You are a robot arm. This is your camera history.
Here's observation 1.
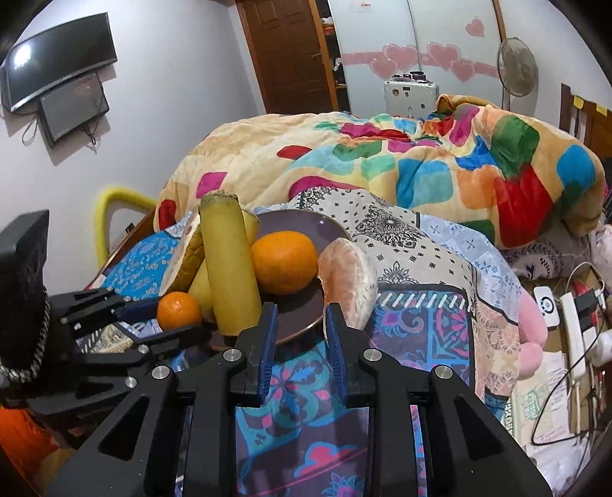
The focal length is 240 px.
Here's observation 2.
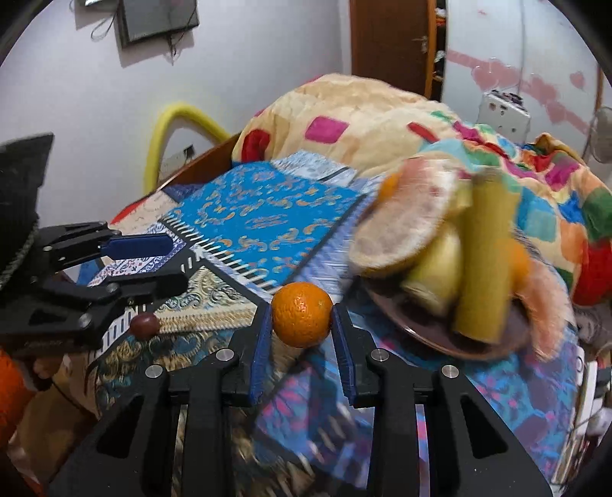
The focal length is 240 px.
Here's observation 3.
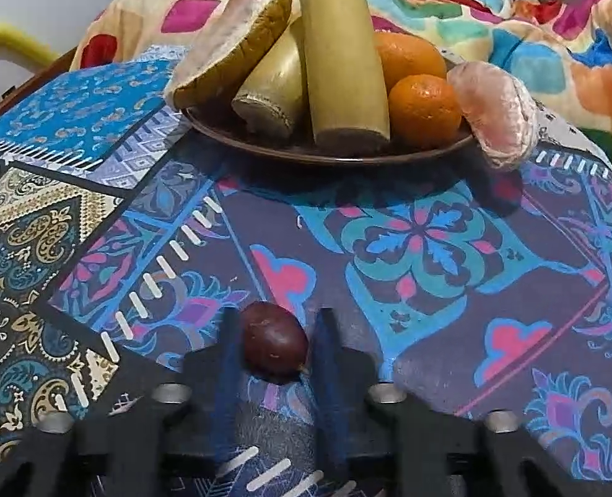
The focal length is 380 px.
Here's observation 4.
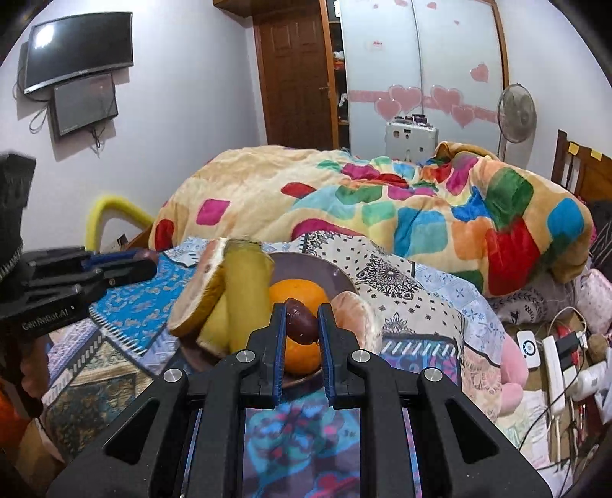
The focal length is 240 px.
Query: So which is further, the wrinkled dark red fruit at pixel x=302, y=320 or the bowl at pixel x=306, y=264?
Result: bowl
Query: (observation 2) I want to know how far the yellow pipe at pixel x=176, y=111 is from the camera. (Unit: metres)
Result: 0.905
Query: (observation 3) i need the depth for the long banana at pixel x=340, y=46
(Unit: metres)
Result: 0.156
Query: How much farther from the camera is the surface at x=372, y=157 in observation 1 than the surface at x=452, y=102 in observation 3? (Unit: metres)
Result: 0.331
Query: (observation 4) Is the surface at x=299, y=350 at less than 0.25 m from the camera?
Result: yep
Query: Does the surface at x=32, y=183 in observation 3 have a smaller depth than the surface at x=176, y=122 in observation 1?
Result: yep
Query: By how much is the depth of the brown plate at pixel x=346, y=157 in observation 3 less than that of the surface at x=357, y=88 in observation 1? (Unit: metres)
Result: 1.339
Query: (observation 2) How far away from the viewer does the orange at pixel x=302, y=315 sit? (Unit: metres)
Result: 0.109
